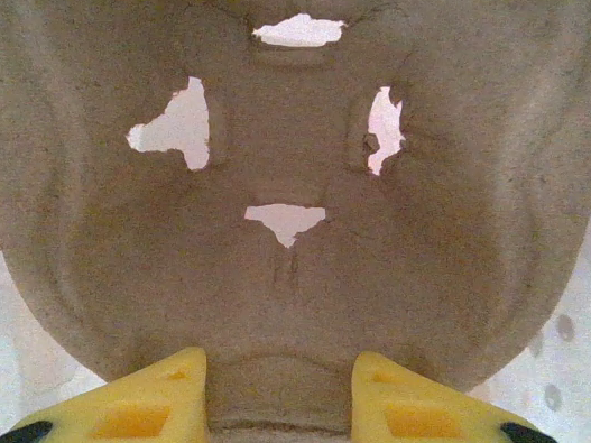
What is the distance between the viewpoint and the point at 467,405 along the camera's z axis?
7.1 cm

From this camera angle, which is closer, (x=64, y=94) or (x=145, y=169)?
(x=64, y=94)

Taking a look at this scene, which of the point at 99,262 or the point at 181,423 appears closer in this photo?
the point at 181,423

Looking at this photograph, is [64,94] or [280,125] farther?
[280,125]

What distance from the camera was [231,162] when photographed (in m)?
0.11

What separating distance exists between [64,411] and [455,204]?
80 millimetres

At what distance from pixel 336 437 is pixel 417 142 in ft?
0.21

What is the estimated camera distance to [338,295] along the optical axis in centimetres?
10.2

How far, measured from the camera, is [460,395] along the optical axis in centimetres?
7.4

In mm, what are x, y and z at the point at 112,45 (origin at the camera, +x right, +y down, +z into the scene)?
(-37, -35, 86)

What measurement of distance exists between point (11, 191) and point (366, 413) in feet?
0.23

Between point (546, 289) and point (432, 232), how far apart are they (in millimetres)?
25

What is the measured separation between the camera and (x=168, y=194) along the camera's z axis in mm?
108

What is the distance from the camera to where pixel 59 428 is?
0.06 meters

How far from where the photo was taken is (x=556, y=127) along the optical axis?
76mm

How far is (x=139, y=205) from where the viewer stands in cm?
10.1

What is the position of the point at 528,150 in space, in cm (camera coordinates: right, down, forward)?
(4.1, -1.2, 7.8)

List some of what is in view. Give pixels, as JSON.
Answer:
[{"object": "pulp cup carrier", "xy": [287, 225]}]
